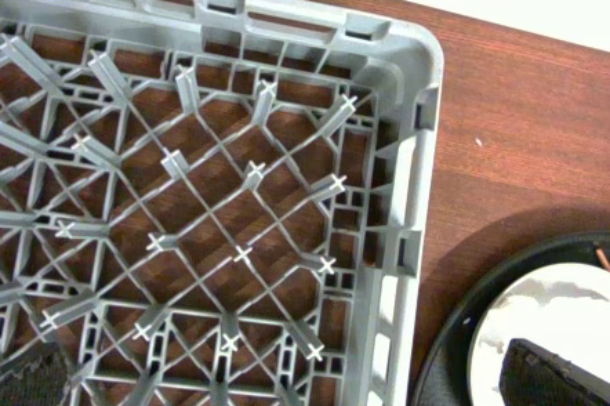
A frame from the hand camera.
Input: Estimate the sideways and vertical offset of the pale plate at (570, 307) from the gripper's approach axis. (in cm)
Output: 25.0 centimetres right, 18.0 centimetres down
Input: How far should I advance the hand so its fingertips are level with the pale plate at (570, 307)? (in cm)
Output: 24.4 centimetres
